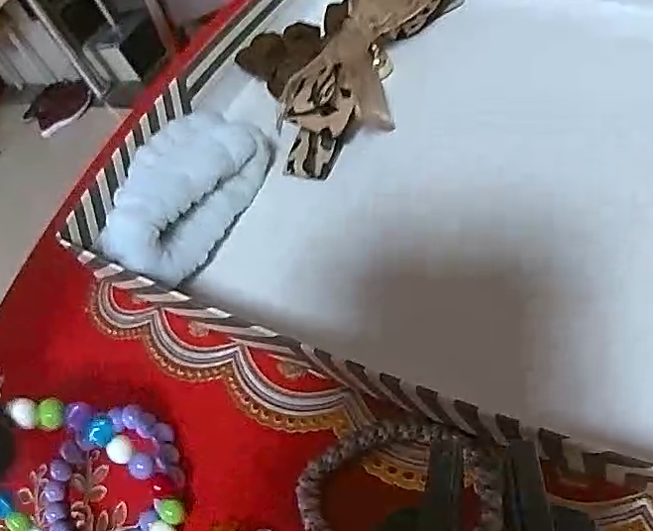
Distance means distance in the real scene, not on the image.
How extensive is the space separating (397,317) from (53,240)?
228 mm

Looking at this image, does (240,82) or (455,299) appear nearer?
(455,299)

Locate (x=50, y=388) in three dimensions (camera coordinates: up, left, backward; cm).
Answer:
(-5.5, 13.4, -26.7)

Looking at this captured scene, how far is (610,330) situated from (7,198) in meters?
2.310

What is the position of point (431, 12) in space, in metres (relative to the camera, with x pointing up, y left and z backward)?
(0.132, -0.049, -0.296)

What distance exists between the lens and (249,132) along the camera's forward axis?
0.262 metres

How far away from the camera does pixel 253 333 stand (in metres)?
0.188

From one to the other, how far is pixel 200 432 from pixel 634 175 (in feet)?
0.609

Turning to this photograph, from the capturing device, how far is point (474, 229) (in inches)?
8.46

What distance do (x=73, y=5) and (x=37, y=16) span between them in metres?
0.148

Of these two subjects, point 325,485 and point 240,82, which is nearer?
point 325,485

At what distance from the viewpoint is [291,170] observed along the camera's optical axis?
0.265 meters

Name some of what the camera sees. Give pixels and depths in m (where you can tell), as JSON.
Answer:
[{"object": "pale blue scrunchie", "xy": [186, 194], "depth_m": 0.241}, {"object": "purple bead necklace", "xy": [105, 492]}, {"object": "grey woven bracelet", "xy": [323, 492]}, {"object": "leopard bow", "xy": [344, 65], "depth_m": 0.251}]

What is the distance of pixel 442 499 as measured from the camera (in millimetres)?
98

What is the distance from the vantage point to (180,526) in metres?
0.200

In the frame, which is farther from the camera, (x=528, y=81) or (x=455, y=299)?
(x=528, y=81)

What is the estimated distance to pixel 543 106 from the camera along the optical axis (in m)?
0.236

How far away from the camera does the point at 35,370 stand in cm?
27.9
